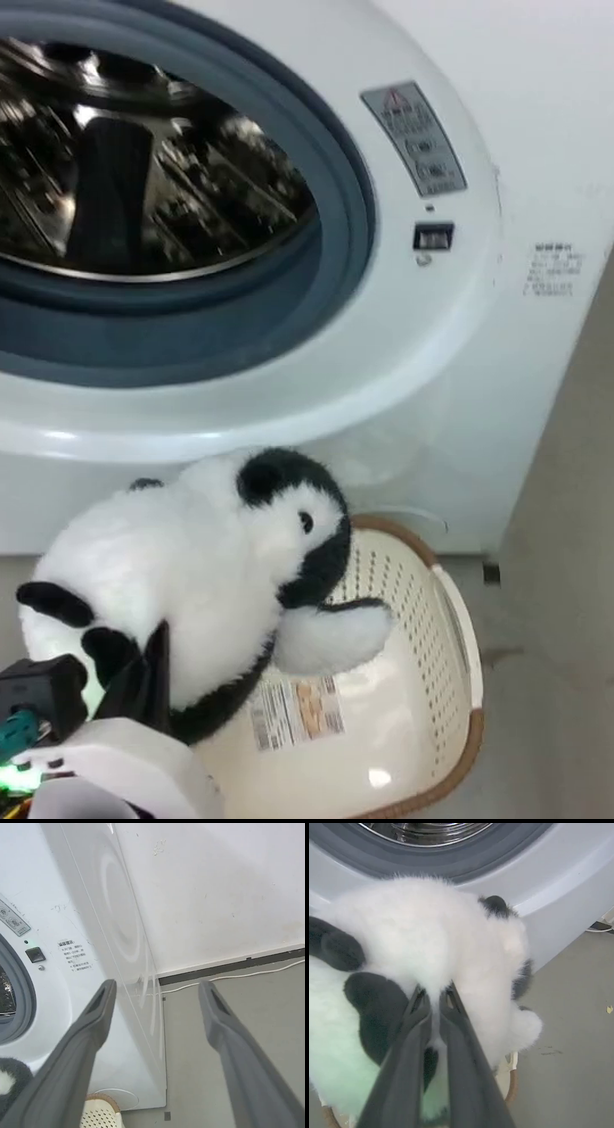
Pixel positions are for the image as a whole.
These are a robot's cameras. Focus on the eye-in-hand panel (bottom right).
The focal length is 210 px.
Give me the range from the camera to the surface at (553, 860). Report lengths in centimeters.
25.8 centimeters or so.
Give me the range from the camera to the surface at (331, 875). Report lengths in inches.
It's 9.9 inches away.
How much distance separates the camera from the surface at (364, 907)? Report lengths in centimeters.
10.9 centimeters, roughly.
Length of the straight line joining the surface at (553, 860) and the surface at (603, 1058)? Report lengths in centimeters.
Estimated: 64.5 centimeters.
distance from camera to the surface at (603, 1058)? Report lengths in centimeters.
That's 66.3 centimeters.
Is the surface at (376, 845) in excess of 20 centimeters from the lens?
yes
